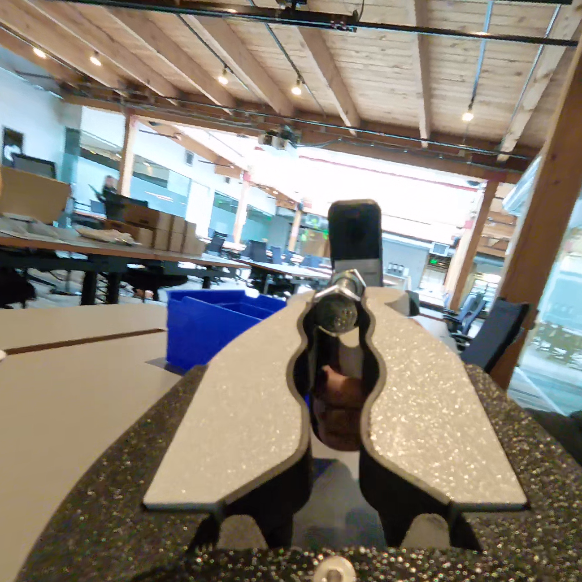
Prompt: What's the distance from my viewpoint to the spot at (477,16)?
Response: ~340 cm.

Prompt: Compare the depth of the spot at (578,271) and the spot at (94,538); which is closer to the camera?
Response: The spot at (94,538).

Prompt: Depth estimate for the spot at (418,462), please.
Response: ~6 cm.

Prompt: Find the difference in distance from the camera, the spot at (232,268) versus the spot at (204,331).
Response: ~306 cm.

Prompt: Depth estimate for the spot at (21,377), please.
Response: ~41 cm.

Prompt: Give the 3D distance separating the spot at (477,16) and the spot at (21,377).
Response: ~440 cm.

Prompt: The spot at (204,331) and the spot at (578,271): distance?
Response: ~522 cm.

